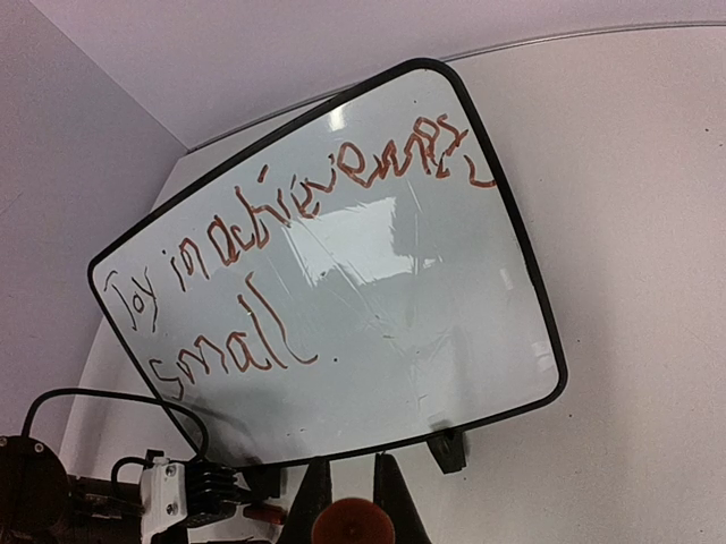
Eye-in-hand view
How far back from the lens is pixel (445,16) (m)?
about 0.456m
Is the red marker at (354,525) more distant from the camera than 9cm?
no
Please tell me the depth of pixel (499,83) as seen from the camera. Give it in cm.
about 40.0cm
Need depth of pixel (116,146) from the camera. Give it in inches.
about 27.1in
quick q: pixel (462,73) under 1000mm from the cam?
yes
